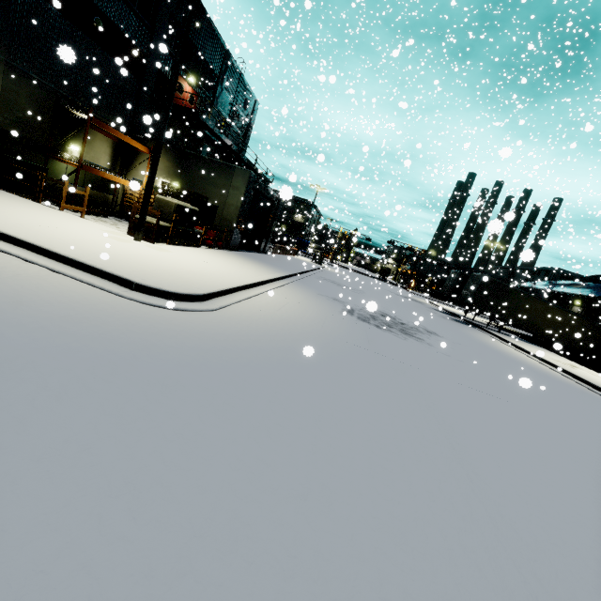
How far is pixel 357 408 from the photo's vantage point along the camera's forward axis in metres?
4.46

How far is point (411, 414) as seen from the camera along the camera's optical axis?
16.0 feet

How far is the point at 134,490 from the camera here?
215 cm

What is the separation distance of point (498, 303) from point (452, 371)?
69.1 ft

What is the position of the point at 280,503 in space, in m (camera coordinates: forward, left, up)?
(2.43, 0.16, -1.65)

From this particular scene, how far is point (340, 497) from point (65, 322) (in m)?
4.12

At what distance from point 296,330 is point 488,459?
4.49 metres

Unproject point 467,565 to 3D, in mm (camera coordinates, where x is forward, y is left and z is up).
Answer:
(2443, -1355, -2157)

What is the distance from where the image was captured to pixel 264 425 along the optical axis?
335 centimetres

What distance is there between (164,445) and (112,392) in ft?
3.02

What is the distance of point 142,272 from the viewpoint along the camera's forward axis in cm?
692

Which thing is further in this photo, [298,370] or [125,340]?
[298,370]

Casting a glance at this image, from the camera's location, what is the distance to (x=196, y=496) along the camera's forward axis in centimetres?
227

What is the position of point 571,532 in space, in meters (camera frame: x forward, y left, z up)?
(3.28, -2.96, -2.54)

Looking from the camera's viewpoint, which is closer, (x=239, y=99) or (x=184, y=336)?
(x=184, y=336)

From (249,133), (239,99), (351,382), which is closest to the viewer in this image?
(351,382)

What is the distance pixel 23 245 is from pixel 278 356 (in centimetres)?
600

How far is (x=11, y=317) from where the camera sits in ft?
12.4

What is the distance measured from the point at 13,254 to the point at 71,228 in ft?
12.3

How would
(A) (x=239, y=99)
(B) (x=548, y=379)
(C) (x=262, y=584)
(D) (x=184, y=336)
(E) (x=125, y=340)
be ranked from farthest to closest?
1. (A) (x=239, y=99)
2. (B) (x=548, y=379)
3. (D) (x=184, y=336)
4. (E) (x=125, y=340)
5. (C) (x=262, y=584)

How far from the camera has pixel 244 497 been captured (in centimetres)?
239

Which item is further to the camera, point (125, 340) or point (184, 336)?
point (184, 336)

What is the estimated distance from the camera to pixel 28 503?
1.85 meters
